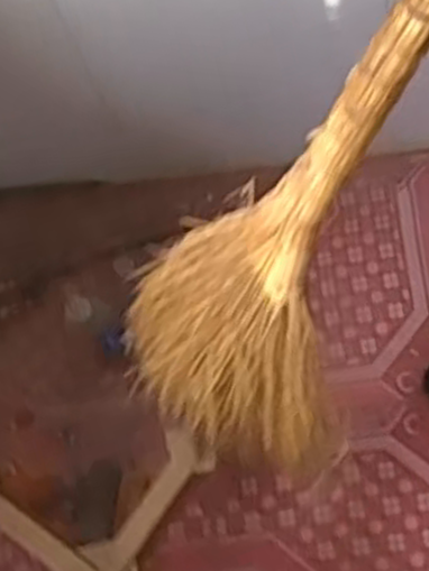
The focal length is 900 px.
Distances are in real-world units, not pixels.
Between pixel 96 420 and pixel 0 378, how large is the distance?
159mm

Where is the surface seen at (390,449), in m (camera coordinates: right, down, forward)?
(0.256, 0.237, 1.309)

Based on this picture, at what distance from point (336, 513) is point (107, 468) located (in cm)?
33.6

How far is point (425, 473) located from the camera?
128.5 centimetres

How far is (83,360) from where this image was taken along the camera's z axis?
1.41 m

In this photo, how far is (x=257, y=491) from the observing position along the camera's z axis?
4.329 feet

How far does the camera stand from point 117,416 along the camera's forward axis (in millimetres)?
1376

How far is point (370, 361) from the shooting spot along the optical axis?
4.427 feet

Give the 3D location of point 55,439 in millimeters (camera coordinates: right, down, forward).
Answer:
(-227, 220, 1355)

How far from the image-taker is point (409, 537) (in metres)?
1.27

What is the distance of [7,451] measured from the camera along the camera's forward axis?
1.38 metres

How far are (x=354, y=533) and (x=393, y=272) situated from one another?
395 mm

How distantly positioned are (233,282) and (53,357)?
62.1cm

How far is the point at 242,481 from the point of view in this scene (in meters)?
1.32

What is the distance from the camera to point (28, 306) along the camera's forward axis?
142.2 cm

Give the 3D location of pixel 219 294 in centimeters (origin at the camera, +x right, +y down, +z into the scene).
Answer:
(0.6, 0.8, 88.7)
